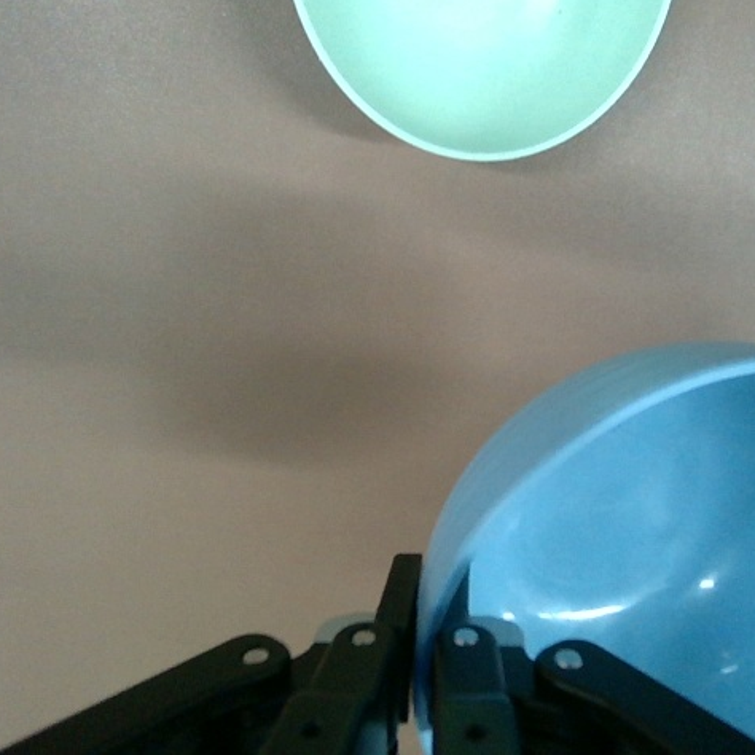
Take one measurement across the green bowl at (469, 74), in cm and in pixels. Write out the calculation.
Real size ≈ 11.0 cm
Opposite edges: (332, 75), (634, 75)
Size in pixels = 634 − 332 = 302 px
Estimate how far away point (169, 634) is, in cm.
37.0
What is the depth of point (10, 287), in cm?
27.5
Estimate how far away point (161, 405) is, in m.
0.308
